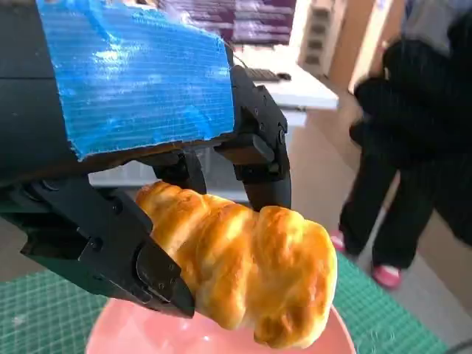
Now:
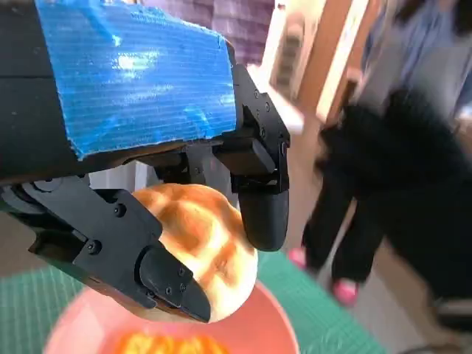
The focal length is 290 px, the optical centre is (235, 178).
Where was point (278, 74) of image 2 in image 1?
[306, 54]
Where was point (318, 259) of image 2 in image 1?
[358, 243]
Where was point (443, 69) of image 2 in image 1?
out of view
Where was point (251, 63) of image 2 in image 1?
[278, 43]
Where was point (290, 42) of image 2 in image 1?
[319, 15]
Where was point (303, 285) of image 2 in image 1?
[346, 274]
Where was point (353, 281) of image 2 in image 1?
[396, 266]
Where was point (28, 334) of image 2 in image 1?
[70, 326]
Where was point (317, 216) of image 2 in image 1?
[355, 198]
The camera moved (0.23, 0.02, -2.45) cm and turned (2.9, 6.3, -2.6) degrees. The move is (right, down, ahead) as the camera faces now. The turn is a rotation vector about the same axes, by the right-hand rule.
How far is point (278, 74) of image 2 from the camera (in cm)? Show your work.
Same point in image 1: (306, 54)
Lens distortion: small
With the camera's turn undone = (306, 54) rotated by (-2.9, -6.3, 2.6) degrees = (277, 76)
Disparity in y = 76 - 74 = 2 px, too small to triangulate
Depth by eye: about 437.5 cm
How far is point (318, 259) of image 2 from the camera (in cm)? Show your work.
Same point in image 1: (358, 243)
Lens distortion: small
With the camera's turn undone = (358, 243) rotated by (-2.9, -6.3, 2.6) degrees = (320, 260)
Disparity in x = 320 - 318 = 2 px, too small to triangulate
Depth by eye: about 142.5 cm
